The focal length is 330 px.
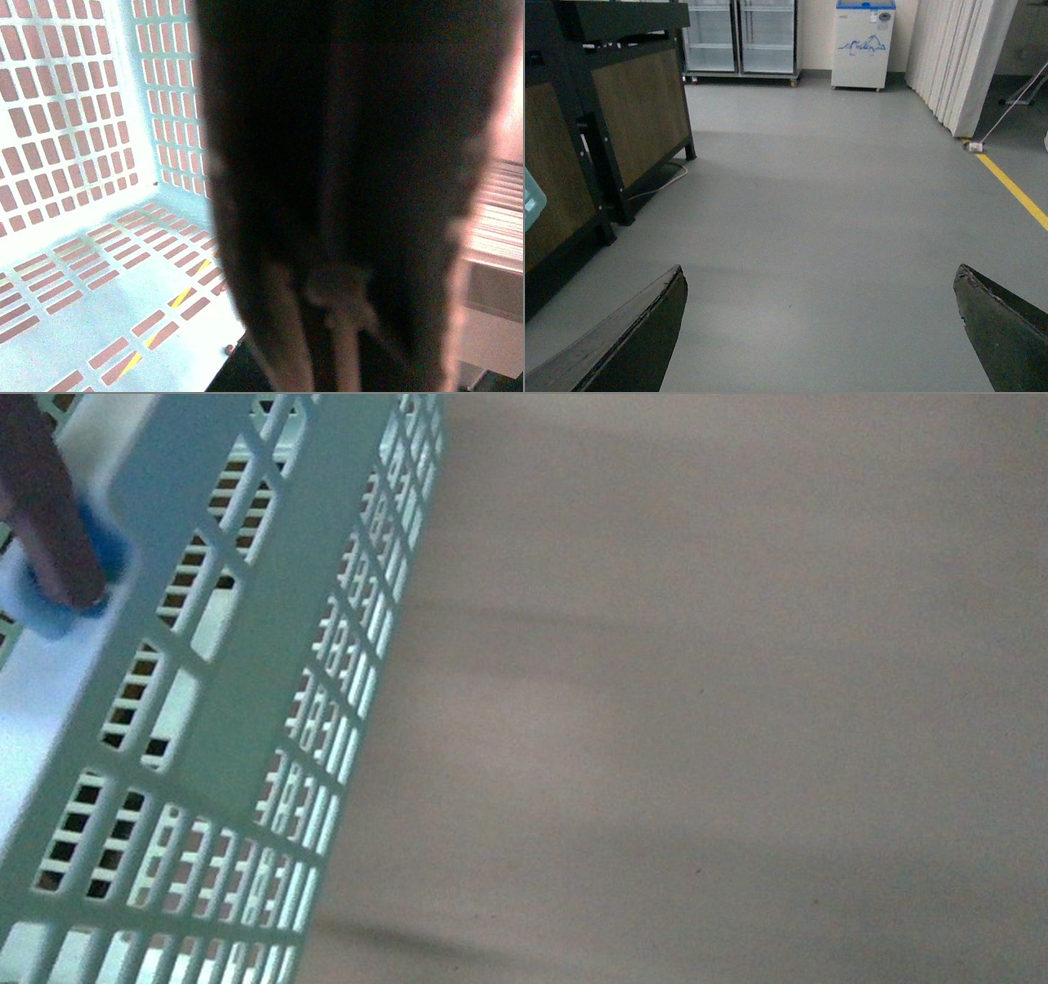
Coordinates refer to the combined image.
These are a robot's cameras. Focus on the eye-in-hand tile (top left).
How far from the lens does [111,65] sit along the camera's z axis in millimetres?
282

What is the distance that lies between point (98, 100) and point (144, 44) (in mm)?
62

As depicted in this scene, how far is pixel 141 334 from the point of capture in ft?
0.728

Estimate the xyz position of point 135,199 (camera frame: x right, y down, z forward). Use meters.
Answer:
(-0.128, -0.002, 0.331)

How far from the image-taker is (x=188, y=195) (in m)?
0.328

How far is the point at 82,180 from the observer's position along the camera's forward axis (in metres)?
0.295

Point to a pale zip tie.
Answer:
[339, 311]

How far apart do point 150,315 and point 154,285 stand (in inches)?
1.02

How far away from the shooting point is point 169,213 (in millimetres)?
317

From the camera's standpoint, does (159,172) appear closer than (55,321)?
No

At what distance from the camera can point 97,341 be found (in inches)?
8.49

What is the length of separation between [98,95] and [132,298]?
175 millimetres

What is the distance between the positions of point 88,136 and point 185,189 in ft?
0.323

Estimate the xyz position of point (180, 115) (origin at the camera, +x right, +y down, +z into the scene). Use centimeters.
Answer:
(-7.2, -7.6, 29.2)

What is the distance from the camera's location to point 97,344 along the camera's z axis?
215 mm

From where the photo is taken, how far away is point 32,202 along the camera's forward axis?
0.269 meters
